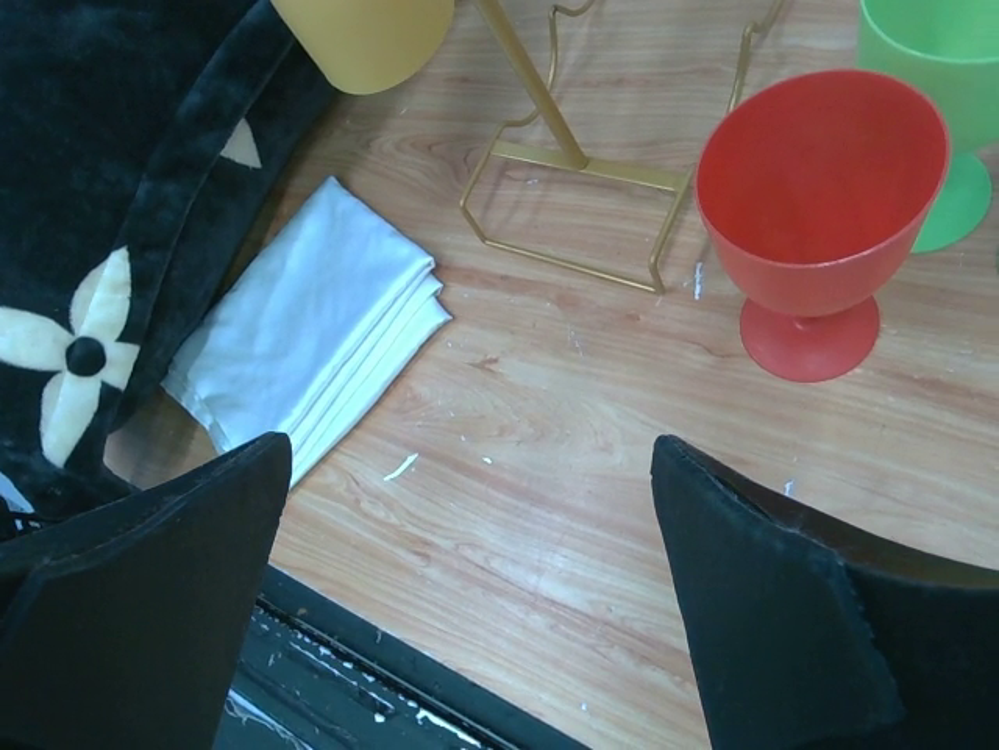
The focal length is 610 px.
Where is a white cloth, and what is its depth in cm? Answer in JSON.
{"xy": [334, 308], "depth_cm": 50.5}
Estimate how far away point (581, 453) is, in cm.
40.0
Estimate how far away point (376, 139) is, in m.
0.558
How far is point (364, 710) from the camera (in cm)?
41.7
